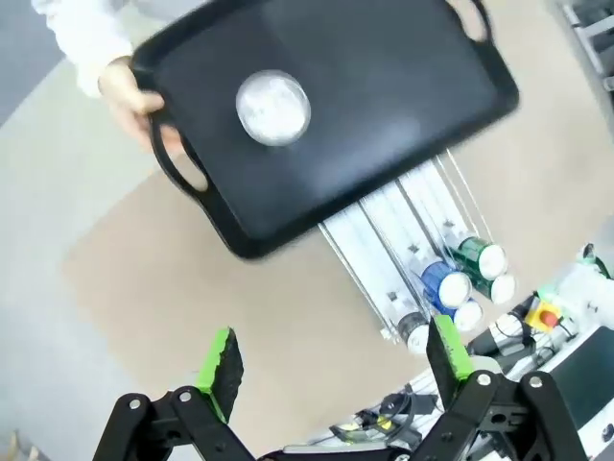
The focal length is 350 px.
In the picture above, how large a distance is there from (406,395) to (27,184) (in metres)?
1.540

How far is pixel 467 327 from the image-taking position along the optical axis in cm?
47.0

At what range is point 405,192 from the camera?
1.877 feet

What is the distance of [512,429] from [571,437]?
23mm

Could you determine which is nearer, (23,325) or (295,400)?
(295,400)

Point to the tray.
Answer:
(384, 86)

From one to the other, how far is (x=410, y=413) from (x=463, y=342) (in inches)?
11.41

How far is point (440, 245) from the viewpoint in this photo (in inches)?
22.97

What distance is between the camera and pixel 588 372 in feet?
2.432

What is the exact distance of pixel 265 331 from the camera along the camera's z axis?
607mm

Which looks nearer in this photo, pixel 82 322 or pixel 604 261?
pixel 604 261

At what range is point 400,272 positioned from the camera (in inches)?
23.28

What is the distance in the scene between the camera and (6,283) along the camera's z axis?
1.158 m

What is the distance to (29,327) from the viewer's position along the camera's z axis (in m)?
1.196

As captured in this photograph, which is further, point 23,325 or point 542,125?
point 23,325

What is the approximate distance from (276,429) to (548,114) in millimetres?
861

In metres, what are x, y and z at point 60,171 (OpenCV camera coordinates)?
(-0.931, -0.240, 1.076)

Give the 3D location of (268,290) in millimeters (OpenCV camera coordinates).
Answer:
(-66, 97, 595)
